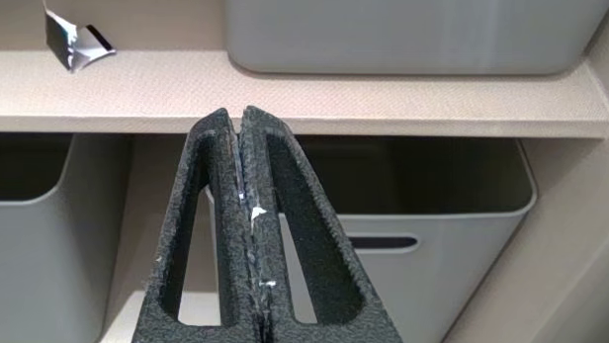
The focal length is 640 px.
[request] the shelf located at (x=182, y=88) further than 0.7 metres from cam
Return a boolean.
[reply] false
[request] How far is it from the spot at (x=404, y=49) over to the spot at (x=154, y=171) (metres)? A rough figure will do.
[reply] 0.53
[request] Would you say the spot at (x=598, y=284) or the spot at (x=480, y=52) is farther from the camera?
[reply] spot at (x=598, y=284)
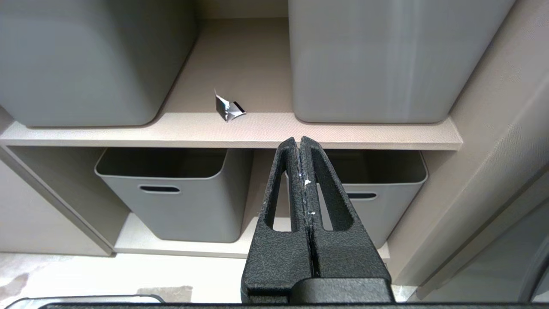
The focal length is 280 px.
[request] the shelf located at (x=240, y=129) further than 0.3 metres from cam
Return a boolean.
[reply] true
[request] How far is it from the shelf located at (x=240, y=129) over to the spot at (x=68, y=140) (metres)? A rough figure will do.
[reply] 0.27
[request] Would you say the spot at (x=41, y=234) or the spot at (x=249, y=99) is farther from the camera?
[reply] spot at (x=41, y=234)
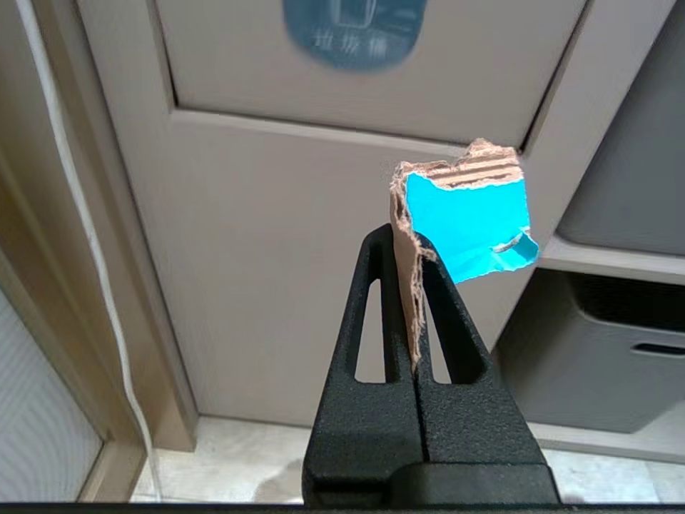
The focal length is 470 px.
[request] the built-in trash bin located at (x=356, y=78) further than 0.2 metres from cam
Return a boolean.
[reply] true
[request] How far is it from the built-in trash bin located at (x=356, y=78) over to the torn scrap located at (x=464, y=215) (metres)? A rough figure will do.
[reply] 0.27
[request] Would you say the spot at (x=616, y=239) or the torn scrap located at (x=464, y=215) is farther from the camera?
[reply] spot at (x=616, y=239)
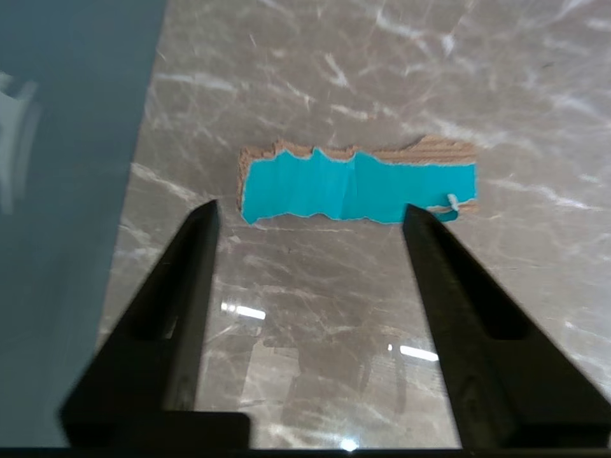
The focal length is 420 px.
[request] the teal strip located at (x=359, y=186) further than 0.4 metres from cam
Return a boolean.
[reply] false
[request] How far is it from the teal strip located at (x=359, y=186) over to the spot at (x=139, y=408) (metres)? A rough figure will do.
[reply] 0.17
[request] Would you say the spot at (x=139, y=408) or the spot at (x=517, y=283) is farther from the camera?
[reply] spot at (x=517, y=283)
